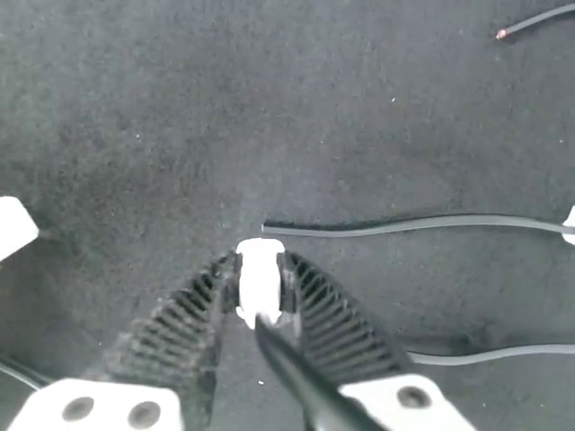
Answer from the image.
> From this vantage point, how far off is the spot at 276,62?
16.7 cm
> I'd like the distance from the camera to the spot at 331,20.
16.4 cm
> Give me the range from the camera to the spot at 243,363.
20.1 cm
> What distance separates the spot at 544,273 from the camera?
19.6 cm
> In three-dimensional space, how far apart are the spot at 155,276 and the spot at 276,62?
10.9 cm
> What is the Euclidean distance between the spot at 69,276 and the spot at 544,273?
22.2 cm
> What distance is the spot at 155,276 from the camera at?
18.8 cm
